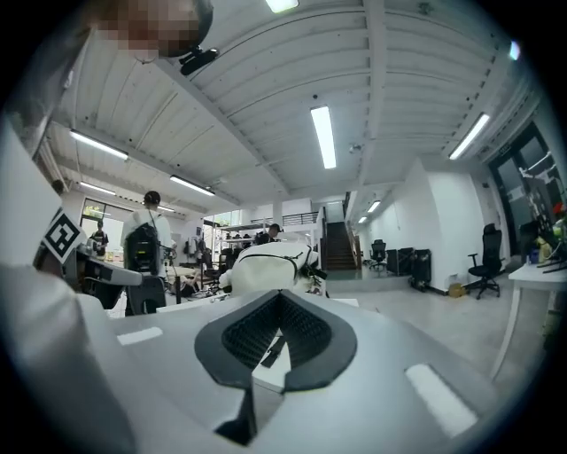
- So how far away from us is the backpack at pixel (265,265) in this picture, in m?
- 0.46 metres
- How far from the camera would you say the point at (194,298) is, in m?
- 2.32 metres
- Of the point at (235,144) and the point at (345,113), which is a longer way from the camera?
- The point at (235,144)
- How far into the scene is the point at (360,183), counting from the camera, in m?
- 3.04 metres
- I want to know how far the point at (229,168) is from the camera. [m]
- 2.74 metres
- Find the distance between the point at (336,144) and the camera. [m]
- 2.09 metres
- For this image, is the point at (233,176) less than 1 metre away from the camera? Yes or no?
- No
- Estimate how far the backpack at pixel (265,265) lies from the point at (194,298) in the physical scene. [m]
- 2.95 metres
